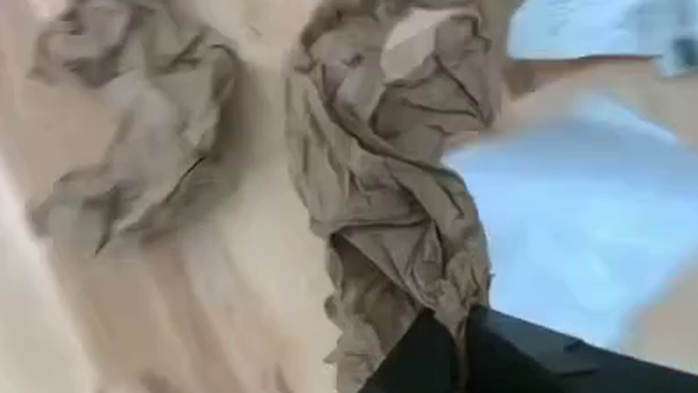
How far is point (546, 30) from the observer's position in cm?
16.0

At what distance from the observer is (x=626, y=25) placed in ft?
0.504

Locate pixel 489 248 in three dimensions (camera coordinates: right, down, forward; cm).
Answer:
(4.2, 1.5, 16.5)

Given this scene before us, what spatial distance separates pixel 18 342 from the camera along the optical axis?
0.222m

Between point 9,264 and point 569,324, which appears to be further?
point 9,264

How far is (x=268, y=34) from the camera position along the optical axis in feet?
0.624

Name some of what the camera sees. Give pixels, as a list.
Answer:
- brown paper wad (394, 156)

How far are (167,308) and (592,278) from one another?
0.141 meters

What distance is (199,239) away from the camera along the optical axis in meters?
0.199

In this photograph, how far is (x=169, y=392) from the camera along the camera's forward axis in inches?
8.01

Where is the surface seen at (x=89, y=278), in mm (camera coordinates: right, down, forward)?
(-93, 30, 212)

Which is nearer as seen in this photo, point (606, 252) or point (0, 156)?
point (606, 252)

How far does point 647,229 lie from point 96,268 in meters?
0.183

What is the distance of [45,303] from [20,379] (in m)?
0.033

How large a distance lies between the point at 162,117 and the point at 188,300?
6.3 cm

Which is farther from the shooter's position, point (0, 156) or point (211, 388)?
point (0, 156)

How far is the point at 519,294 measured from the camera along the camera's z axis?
0.541ft

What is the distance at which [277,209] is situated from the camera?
0.190m
